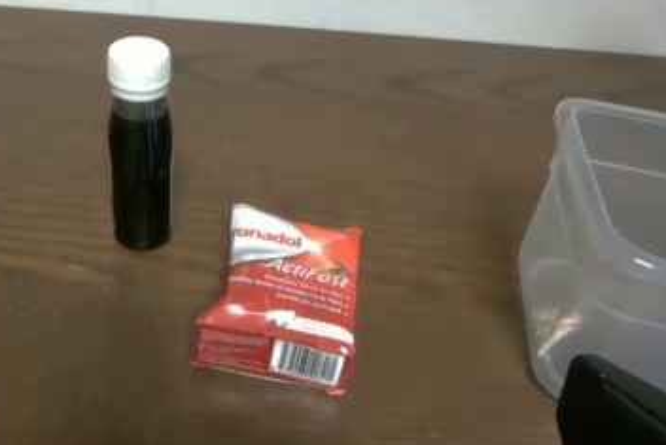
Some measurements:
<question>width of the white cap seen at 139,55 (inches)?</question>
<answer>Close to 1.1 in.</answer>
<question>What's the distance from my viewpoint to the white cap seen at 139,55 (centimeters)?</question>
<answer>I'd say 28.9 cm.</answer>
